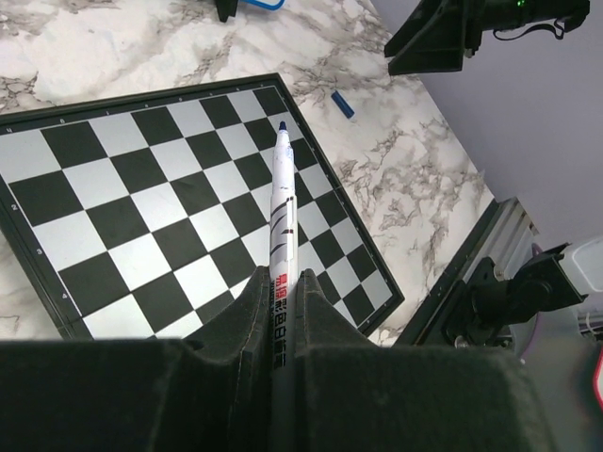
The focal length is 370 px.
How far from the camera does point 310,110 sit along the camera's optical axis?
491 millimetres

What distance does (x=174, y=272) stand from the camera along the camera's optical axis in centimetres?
30.2

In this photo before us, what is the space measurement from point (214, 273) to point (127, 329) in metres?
0.08

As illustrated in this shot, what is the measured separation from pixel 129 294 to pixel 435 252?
428 millimetres

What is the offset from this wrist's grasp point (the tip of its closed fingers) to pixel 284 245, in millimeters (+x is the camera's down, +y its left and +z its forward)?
(-14, 1, -21)

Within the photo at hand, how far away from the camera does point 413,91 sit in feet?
2.18

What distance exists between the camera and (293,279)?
12.1 centimetres

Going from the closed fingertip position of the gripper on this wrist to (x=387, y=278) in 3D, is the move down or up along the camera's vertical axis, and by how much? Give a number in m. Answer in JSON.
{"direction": "down", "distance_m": 0.039}

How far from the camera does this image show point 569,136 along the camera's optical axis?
639 mm

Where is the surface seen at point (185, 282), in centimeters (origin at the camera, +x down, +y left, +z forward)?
(4.3, 9.8, 30.4)

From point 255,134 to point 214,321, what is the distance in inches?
13.18

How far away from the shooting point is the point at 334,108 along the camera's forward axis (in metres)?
0.52

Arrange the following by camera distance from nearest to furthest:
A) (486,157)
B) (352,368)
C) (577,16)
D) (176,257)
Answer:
(352,368) → (176,257) → (577,16) → (486,157)

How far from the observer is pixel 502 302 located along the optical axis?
1.654ft

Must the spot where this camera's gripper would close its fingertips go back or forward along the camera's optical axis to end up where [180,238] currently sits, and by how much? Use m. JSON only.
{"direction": "forward", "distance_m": 0.165}

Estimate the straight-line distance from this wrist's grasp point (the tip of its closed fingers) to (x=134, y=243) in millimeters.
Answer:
192

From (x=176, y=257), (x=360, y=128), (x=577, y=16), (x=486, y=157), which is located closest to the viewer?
(x=176, y=257)

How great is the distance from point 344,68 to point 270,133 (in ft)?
0.76

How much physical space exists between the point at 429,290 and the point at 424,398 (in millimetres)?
516

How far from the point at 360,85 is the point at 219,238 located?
1.232 feet

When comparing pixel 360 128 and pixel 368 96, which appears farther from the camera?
pixel 368 96

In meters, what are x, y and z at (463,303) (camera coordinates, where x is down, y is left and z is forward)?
(0.107, -0.232, 0.535)

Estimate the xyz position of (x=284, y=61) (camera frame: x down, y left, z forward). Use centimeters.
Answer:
(-22.6, 2.7, 49.2)

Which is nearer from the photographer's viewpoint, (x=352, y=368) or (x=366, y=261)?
(x=352, y=368)

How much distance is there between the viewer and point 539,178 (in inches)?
27.63

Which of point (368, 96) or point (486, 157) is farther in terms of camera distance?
point (486, 157)

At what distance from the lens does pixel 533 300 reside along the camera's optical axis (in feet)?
1.50
